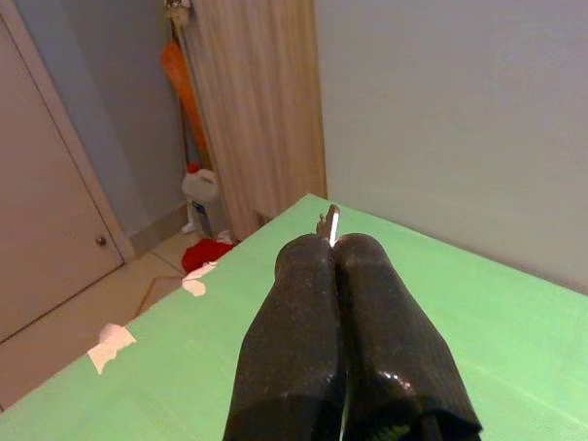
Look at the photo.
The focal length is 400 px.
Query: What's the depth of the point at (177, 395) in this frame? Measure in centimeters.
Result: 38.1cm
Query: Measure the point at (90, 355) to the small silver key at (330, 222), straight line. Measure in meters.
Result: 0.425m
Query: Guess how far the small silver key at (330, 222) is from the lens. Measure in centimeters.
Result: 11.0cm
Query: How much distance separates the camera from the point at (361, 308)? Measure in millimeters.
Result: 66mm
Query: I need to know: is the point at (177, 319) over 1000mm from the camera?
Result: nope
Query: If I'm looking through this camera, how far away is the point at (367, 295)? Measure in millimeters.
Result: 67mm
